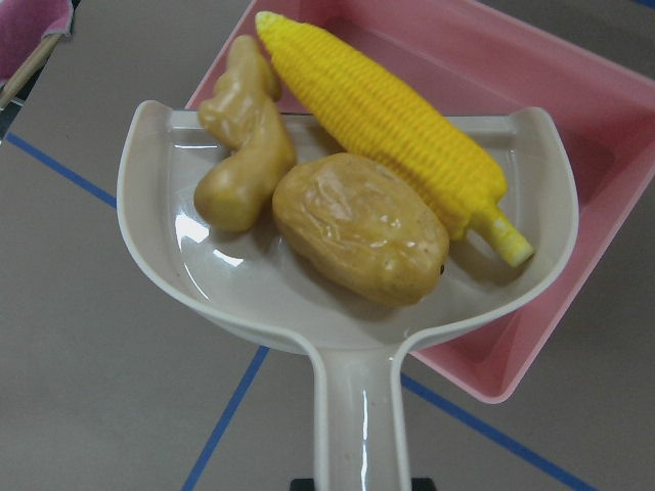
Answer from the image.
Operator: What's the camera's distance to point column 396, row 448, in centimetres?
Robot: The depth of point column 396, row 448 is 14 centimetres.
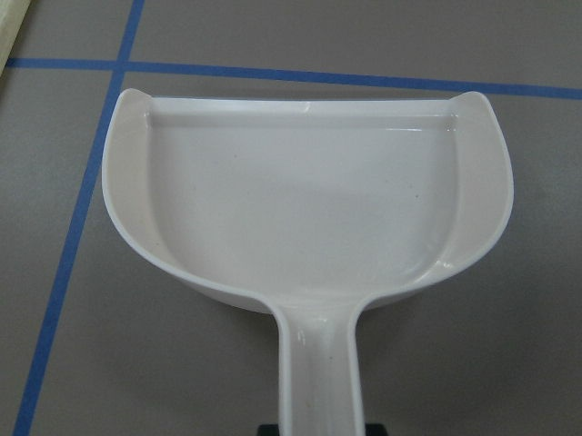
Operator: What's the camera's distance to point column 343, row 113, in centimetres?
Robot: The depth of point column 343, row 113 is 30 centimetres.
